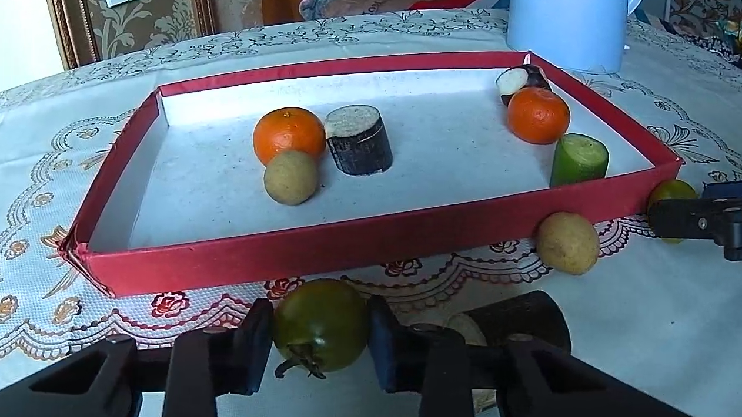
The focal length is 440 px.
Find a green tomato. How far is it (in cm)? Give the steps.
Pixel: (322, 324)
Opposite edges: (321, 279), (321, 377)
Apparent span = 377 - 279 = 98 px
Physical span ~ 3.3 cm
Distance from the camera = focal length * physical span / apparent span = 440 * 3.3 / 98 = 14.8 cm
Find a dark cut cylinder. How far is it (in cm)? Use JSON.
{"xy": [524, 321], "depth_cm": 12.5}
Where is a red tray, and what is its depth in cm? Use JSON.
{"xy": [265, 262], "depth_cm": 18.2}
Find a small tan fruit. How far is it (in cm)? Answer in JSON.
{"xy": [568, 243], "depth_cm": 17.1}
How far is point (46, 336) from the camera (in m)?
0.170
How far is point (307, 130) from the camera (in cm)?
24.9
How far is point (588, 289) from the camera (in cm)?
17.1
